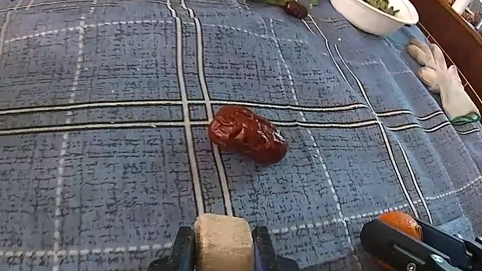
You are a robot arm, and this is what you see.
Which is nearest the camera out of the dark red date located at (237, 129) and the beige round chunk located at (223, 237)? the beige round chunk
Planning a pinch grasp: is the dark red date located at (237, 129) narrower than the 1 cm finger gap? no
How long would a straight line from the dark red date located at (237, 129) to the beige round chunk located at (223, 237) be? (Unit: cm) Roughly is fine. around 6 cm
